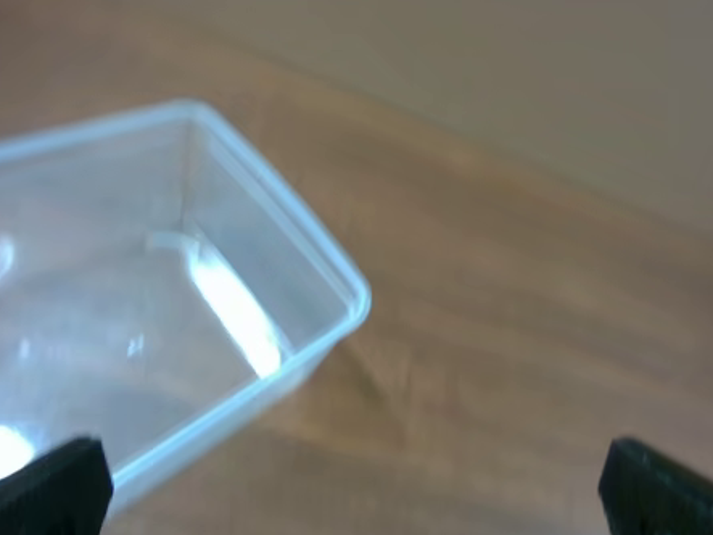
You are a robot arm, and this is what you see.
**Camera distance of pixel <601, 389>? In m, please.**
approximately 0.43 metres

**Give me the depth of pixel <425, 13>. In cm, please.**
approximately 50 centimetres

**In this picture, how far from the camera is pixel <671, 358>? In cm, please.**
approximately 48 centimetres

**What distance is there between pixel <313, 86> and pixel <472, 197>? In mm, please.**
approximately 206 millimetres

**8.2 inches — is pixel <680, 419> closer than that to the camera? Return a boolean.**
false

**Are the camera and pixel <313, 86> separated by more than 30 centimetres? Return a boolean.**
true

